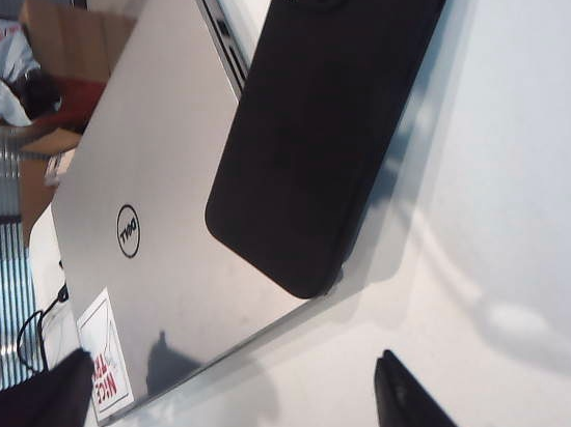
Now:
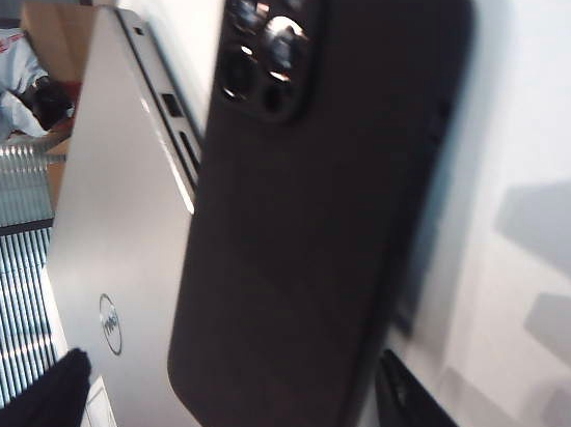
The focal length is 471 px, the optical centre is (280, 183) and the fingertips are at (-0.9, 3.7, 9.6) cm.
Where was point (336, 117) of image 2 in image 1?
out of view
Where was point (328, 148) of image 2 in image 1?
[363, 21]
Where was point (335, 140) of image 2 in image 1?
[369, 15]
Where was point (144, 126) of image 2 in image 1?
[201, 43]
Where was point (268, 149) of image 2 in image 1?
[316, 30]
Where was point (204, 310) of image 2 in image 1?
[246, 160]
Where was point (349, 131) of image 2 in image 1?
[380, 7]
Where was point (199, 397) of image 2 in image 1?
[234, 228]
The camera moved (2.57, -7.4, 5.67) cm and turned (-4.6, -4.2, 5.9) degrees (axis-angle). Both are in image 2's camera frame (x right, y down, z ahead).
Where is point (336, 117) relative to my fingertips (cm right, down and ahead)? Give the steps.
In image 1: out of view, so can't triangulate
Estimated depth ≈ 12.1 cm
Right of the camera = (x − centre x) × depth ÷ focal length = (336 − 280) × 12.1 ÷ 471 = 1.4 cm
Down from the camera = (y − centre y) × depth ÷ focal length = (117 − 183) × 12.1 ÷ 471 = -1.7 cm
Offset = (right, down, depth) − fingertips = (1.4, -1.7, 12.1) − (-0.9, 3.7, 9.6) = (2.3, -5.4, 2.5) cm
Would the fingertips close on that exact spot? no
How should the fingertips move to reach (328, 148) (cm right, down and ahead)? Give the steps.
In image 1: (363, 21)
Lens distortion: small
Without the rotation = (363, 21) rotated by (4.6, 4.2, -5.9) degrees = (382, -35)
Parallax in y = -35 − 148 = -183 px
Pixels from centre = -35 − 183 = -218 px
Depth = (focal length × move down − pixels from centre × move ahead) ÷ parallax = (471 × (-7.4) − (-218) × 5.67) ÷ (-183) = (-3485.4 − (-1236.06)) ÷ (-183) = -2249.34 ÷ (-183) = 12.3 cm
Right of the camera = (x − centre x) × depth ÷ focal length = (328 − 280) × 12.3 ÷ 471 = 1.3 cm
Down from the camera = (y − centre y) × depth ÷ focal length = (148 − 183) × 12.3 ÷ 471 = -0.9 cm
Offset = (right, down, depth) − fingertips = (1.3, -0.9, 12.3) − (-0.9, 3.7, 9.6) = (2.2, -4.6, 2.7) cm
Would the fingertips close on that exact spot? no
